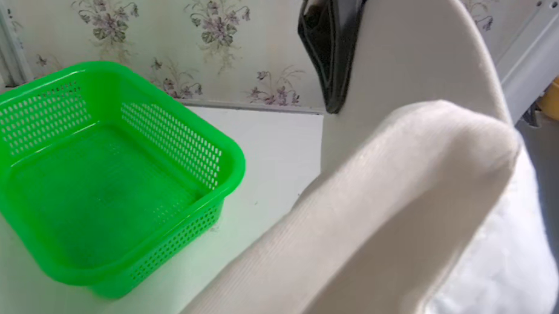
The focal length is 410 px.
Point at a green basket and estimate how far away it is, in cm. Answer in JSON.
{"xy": [106, 173], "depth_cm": 63.7}
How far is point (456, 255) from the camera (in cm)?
9.2
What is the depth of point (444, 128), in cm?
10.0
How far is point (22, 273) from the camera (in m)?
0.51
